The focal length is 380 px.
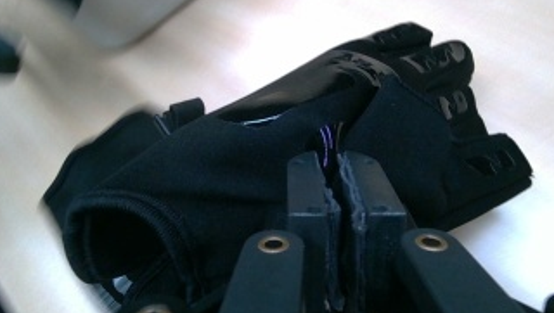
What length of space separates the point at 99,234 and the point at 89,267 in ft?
0.047

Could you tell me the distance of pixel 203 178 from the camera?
11.0cm

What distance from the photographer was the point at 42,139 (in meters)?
0.271

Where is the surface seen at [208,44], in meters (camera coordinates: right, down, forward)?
(-0.051, -0.084, 0.285)

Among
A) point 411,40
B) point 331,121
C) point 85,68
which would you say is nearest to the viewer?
point 331,121

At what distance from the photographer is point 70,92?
0.289m

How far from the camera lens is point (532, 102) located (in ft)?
0.711

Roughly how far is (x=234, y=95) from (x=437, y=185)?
0.528 feet

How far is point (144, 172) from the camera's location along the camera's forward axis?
0.108 m

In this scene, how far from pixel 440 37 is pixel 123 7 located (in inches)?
8.75

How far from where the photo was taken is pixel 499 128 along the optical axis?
0.698 feet

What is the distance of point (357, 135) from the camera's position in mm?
126

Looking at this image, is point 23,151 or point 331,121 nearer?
point 331,121

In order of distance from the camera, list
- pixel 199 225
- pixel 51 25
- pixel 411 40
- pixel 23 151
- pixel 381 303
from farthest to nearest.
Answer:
pixel 51 25
pixel 23 151
pixel 411 40
pixel 199 225
pixel 381 303

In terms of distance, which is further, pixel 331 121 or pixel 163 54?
pixel 163 54

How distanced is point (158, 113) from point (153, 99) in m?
0.014

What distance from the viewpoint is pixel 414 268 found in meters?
0.064

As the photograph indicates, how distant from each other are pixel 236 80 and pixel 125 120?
7.7 centimetres

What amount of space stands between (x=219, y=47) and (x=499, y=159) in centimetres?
20.5

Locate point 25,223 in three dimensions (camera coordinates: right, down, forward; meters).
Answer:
(-0.156, 0.042, 0.240)

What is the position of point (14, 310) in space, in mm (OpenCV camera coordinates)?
(-145, 85, 214)

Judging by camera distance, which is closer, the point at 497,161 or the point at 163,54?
the point at 497,161

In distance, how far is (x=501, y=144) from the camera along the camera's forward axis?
15.7cm
